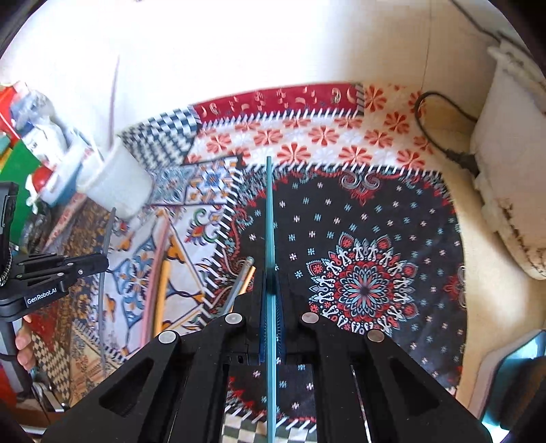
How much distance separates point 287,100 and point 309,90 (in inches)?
1.37

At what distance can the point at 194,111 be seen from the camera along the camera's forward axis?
29.0cm

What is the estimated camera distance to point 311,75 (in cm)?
22.3

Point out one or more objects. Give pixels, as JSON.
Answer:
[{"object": "thin teal stick", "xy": [270, 218]}]

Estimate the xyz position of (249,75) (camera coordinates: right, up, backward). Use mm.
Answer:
(-24, 206, -236)

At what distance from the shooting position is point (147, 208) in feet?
0.852

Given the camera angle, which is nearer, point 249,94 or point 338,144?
point 338,144

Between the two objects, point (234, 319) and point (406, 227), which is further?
point (406, 227)

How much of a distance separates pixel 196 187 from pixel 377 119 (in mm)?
261

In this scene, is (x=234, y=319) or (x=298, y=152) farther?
(x=298, y=152)

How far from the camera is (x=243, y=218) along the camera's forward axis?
21.5 centimetres

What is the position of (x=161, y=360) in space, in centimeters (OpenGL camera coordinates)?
(-3.2, -4.1, -4.9)

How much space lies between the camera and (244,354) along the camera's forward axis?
0.061 metres

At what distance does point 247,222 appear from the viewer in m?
0.213

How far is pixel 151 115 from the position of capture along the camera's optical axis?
31.0 centimetres

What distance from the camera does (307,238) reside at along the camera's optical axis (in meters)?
0.192

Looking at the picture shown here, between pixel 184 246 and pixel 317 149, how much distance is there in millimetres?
190

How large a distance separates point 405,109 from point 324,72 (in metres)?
0.124
